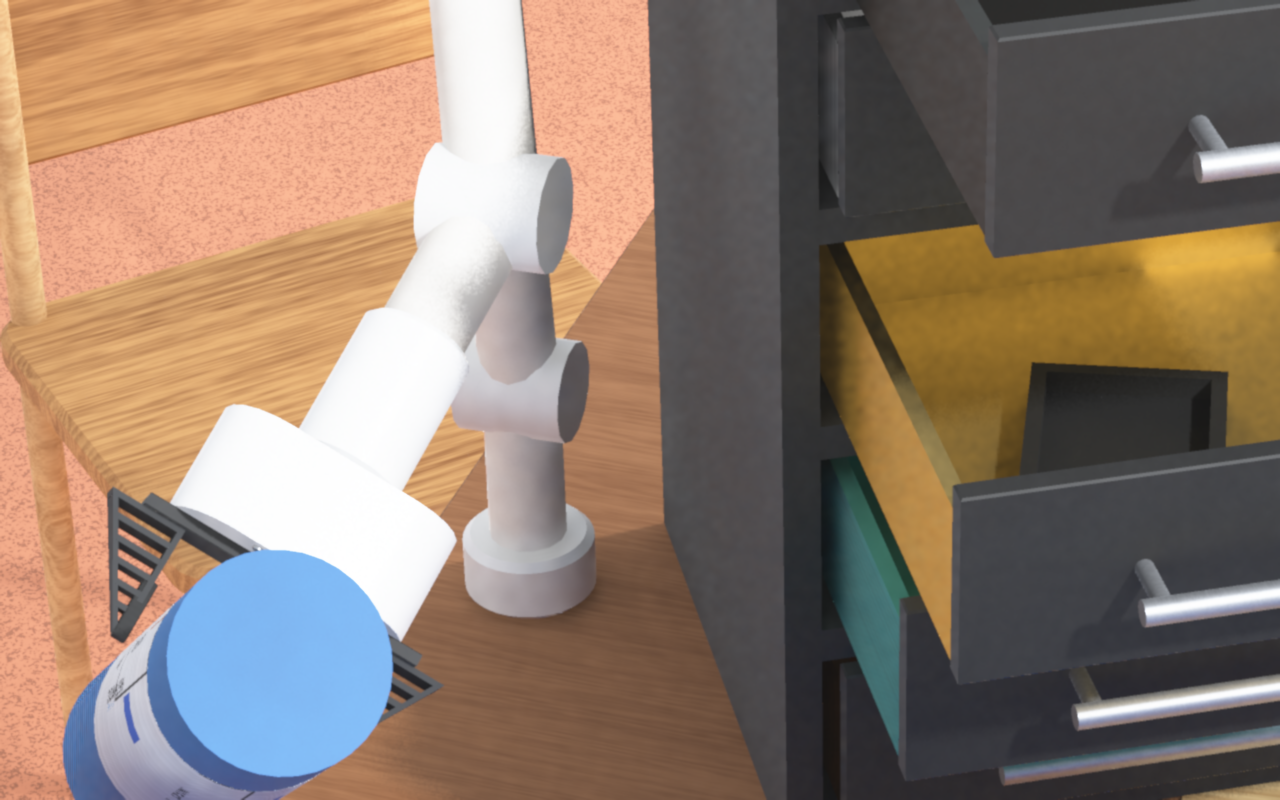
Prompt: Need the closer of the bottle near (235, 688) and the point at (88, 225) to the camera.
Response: The bottle near (235, 688)

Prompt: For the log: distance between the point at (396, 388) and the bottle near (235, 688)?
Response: Around 22 cm

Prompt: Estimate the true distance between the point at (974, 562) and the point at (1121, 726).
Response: Around 20 cm

